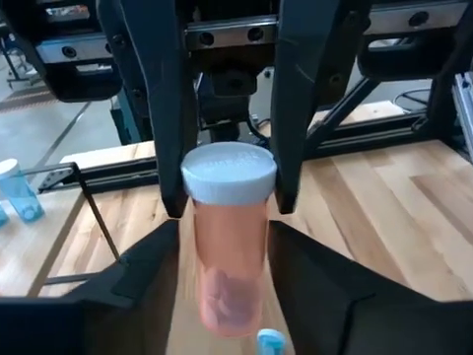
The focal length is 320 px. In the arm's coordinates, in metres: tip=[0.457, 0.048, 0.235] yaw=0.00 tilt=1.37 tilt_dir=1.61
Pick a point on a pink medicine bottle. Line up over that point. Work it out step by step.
Pink medicine bottle: at (228, 248)
Spot straight below the gripper: (229, 235)
Error right in the picture: about -0.001 m
Error up in the picture: about -0.005 m
Picture right, in the arm's axes = (cos(yaw), sin(yaw)) = (cos(0.00), sin(0.00)) = (1.000, 0.000)
Picture up, in the arm's axes = (-sin(yaw), cos(yaw)) = (0.000, 1.000)
Move = error right * picture right + error up * picture up = -0.001 * (1.000, 0.000) + (-0.005) * (0.000, 1.000) = (-0.001, -0.005) m
Goal = tip + move = (0.457, 0.048) + (-0.001, -0.005) = (0.456, 0.043) m
Distance to move = sqrt((-0.001)^2 + (-0.005)^2) = 0.005 m
Already lined up (within 0.02 m)? 0.005 < 0.02, so yes
